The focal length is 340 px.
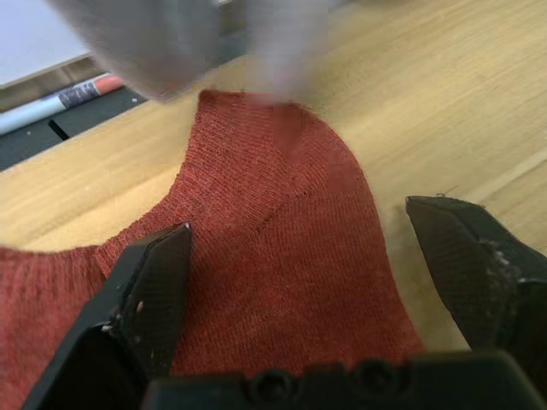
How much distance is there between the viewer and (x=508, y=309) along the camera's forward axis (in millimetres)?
63

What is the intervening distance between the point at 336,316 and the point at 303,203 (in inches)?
1.40

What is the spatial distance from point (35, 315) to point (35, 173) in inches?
2.47

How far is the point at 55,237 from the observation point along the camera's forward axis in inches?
4.56

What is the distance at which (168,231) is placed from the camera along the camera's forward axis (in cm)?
9.9

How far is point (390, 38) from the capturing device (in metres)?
0.159

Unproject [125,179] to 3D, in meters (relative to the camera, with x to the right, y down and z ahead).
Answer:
(-0.055, -0.009, 0.126)

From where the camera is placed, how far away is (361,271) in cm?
10.1

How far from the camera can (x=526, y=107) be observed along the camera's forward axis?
140 millimetres

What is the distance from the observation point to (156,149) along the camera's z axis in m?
0.129

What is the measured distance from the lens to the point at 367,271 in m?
0.101

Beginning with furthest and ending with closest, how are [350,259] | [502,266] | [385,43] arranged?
[385,43] → [350,259] → [502,266]

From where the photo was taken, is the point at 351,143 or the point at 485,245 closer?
the point at 485,245

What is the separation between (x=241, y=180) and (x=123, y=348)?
0.206 feet

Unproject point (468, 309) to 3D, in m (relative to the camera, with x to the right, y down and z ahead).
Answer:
(0.044, 0.024, 0.077)

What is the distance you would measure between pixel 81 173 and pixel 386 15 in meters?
0.155

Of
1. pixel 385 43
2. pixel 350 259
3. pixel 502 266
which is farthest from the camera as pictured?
pixel 385 43

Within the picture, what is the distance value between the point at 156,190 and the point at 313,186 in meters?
0.056

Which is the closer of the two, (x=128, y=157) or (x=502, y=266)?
(x=502, y=266)

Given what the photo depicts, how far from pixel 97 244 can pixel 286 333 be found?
6.8 centimetres

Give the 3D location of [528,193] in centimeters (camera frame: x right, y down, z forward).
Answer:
(9.2, -0.4, 12.1)

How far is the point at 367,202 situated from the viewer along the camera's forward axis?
114 mm

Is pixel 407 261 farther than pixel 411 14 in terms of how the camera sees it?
No
